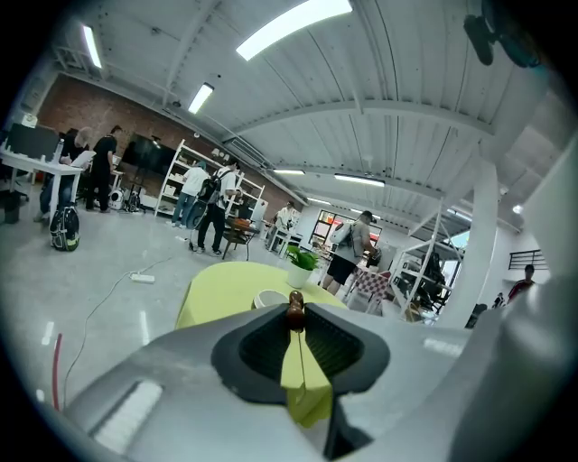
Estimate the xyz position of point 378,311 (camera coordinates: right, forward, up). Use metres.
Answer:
(1.765, 2.281, -1.581)

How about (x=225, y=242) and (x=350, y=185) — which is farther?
(x=350, y=185)

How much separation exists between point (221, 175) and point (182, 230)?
63.74 inches

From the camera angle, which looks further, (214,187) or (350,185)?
(350,185)

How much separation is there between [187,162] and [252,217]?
2491mm

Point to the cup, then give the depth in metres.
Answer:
[268, 299], 0.314 metres

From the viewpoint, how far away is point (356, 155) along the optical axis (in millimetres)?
2348

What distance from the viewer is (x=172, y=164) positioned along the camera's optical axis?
241.4 cm

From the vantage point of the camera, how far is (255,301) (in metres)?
0.275

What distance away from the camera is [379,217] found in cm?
428.0

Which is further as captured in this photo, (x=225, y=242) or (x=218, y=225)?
(x=225, y=242)

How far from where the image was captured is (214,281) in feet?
1.199

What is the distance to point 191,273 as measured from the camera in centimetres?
135.8

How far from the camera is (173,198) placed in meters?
2.839

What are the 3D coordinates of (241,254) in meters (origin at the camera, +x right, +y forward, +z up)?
(-1.038, 2.694, -0.408)

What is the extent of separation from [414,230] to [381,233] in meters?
2.522

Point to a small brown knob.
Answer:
(296, 309)

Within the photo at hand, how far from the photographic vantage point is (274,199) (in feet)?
17.167

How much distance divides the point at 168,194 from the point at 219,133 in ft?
7.461
